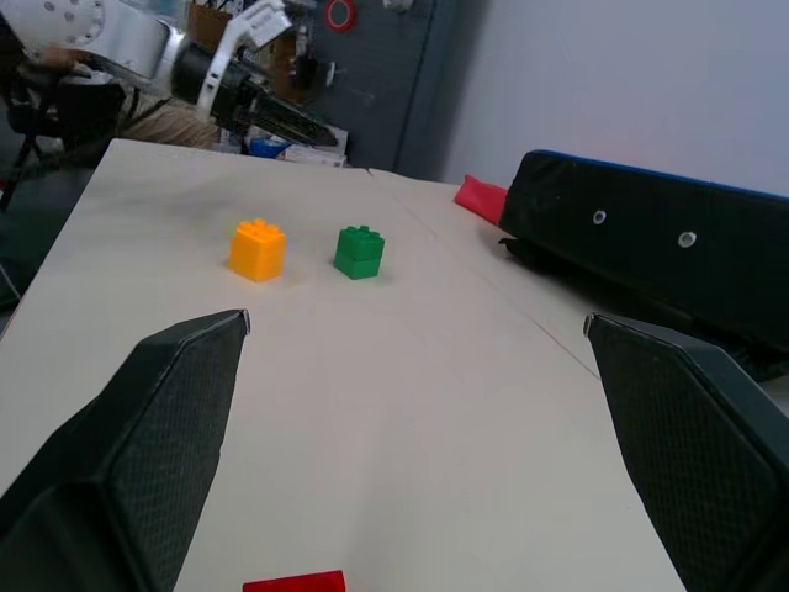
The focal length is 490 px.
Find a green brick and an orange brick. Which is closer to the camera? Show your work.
Green brick: at (358, 270), depth ~ 42.7 cm
Orange brick: at (259, 246), depth ~ 37.1 cm
Depths: 37.1 < 42.7
Closer: orange brick
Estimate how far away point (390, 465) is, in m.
0.243
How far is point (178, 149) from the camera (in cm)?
65.4
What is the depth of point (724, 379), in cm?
6.6
